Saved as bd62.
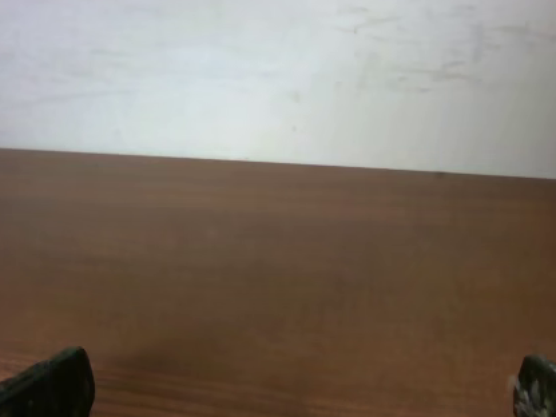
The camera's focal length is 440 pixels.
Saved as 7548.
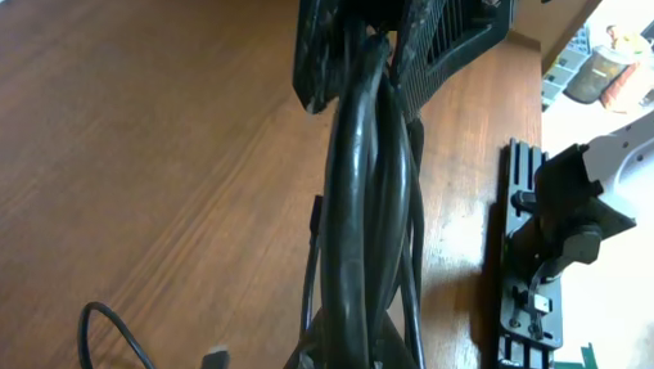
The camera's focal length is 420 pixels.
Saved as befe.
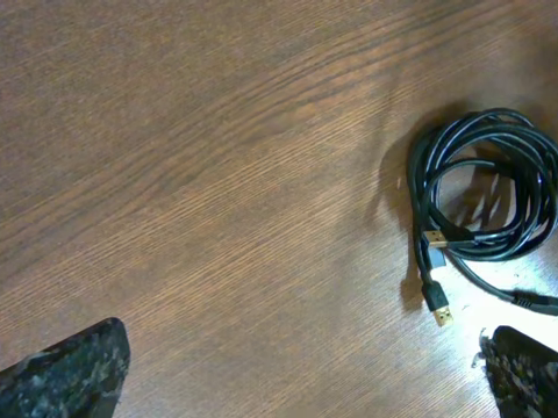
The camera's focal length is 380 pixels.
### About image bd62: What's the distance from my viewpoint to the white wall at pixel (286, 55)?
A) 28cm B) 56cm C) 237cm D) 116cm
B)

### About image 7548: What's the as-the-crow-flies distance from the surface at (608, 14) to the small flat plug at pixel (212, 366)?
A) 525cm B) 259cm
B)

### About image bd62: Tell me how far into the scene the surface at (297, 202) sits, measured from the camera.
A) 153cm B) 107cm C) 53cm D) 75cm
C)

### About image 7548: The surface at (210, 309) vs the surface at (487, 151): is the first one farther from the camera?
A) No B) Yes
A)

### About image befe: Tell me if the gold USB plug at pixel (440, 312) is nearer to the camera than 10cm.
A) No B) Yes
A)

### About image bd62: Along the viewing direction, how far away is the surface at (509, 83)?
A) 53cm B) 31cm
A)

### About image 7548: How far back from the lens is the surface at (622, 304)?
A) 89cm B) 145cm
B)

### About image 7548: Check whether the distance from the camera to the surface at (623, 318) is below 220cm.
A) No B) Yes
B)

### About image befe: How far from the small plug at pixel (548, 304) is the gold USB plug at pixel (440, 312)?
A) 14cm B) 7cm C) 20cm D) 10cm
D)

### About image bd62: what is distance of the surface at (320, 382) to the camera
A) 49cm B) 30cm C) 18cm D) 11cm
B)

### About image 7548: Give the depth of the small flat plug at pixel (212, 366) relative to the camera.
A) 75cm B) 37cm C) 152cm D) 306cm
B)

